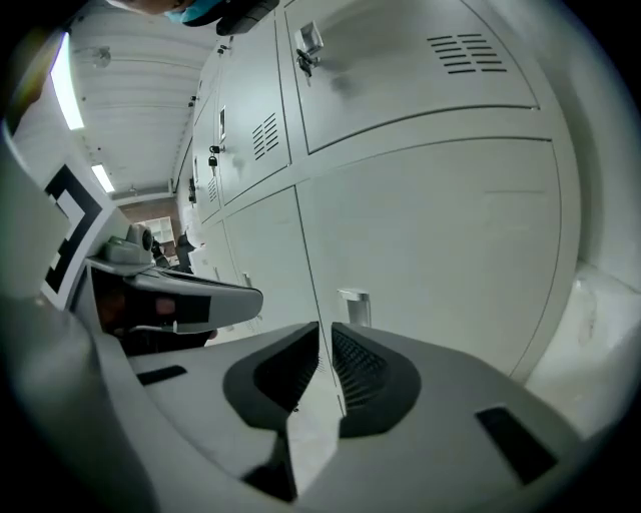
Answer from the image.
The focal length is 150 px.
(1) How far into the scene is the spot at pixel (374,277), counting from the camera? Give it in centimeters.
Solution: Looks like 18.1 centimeters.
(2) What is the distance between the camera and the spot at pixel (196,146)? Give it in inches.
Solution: Estimated at 18.0 inches.
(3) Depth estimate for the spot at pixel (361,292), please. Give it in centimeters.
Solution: The camera is 19.6 centimeters from the spot at pixel (361,292).
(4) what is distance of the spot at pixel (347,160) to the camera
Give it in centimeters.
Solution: Depth: 16.0 centimeters.
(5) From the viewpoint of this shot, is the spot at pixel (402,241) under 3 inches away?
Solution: no
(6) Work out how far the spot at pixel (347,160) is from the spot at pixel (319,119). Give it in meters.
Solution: Close to 0.073 meters.
